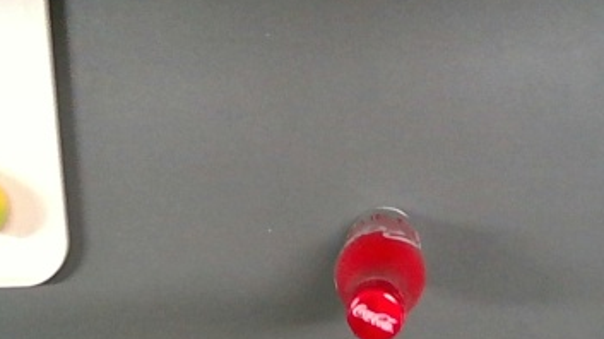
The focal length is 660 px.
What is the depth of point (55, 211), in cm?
48.7
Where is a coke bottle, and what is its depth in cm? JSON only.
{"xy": [380, 262], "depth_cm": 33.1}
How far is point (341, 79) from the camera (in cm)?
47.3
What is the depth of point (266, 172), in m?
0.48
